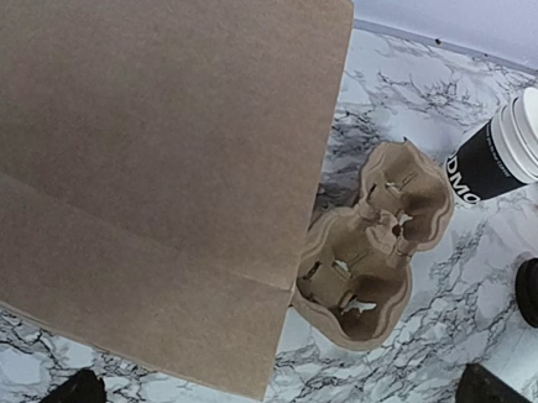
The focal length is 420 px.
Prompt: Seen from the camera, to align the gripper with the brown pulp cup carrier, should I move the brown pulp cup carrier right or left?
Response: left

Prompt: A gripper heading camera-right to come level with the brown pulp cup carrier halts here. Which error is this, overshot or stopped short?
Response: stopped short

